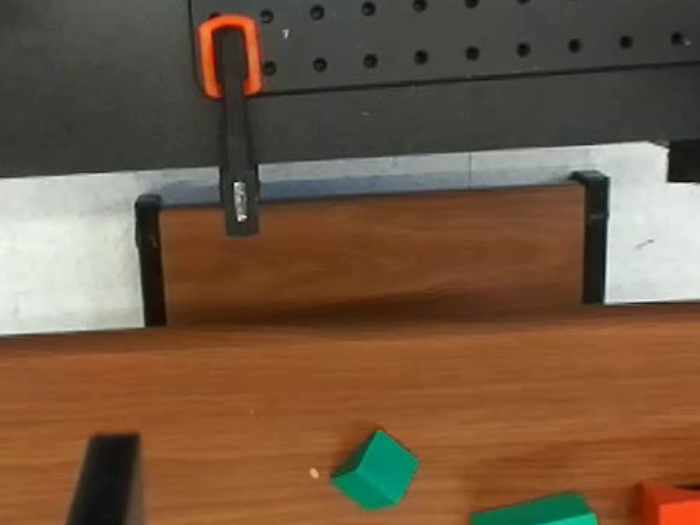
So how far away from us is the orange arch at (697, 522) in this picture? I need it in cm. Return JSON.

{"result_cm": 59.6}

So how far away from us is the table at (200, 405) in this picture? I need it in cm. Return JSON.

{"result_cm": 58.0}

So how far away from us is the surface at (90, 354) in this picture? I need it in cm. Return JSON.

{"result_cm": 57.5}

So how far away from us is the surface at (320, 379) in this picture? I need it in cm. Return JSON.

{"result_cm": 58.2}

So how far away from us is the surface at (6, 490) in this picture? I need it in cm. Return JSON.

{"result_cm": 58.0}

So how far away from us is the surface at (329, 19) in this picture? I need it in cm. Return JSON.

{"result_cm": 59.1}

